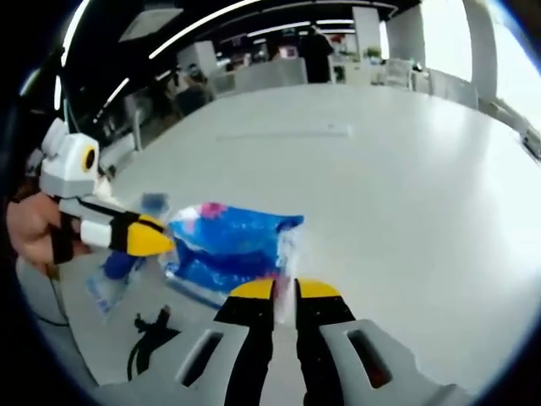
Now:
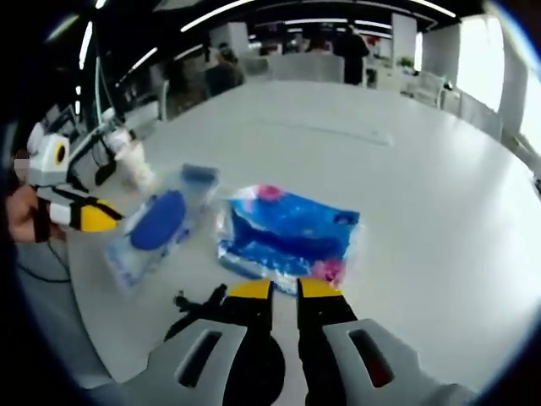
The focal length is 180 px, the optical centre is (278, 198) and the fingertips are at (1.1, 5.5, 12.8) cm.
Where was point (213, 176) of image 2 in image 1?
[162, 202]
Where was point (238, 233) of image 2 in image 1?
[182, 255]
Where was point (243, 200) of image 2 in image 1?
[183, 221]
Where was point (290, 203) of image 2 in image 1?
[230, 217]
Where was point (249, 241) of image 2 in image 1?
[191, 262]
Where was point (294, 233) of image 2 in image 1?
[228, 248]
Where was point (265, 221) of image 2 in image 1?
[203, 240]
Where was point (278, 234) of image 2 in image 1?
[212, 253]
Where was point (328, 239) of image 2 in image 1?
[257, 253]
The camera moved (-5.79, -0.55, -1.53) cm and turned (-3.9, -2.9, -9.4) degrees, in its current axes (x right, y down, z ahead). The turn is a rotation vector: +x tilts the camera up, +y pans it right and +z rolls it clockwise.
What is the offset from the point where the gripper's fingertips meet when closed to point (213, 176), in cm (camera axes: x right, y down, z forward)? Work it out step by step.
Same point in image 1: (162, 202)
Lens distortion: too large to triangulate
Depth by eye ≈ 23.1 cm
Right of the camera ≈ -8.9 cm
Down from the camera ≈ -3.0 cm
Offset = (right, down, depth) - fingertips = (-8.9, -3.0, 23.1) - (1.1, 5.5, 12.8) = (-10.0, -8.5, 10.3) cm
Is that point where the fingertips would close? no
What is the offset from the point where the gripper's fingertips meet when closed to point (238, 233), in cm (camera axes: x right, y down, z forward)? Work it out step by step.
Same point in image 1: (182, 255)
Lens distortion: too large to triangulate
Depth by eye ≈ 18.1 cm
Right of the camera ≈ -4.2 cm
Down from the camera ≈ 3.6 cm
Offset = (right, down, depth) - fingertips = (-4.2, 3.6, 18.1) - (1.1, 5.5, 12.8) = (-5.3, -1.9, 5.3) cm
Is that point where the fingertips would close? no
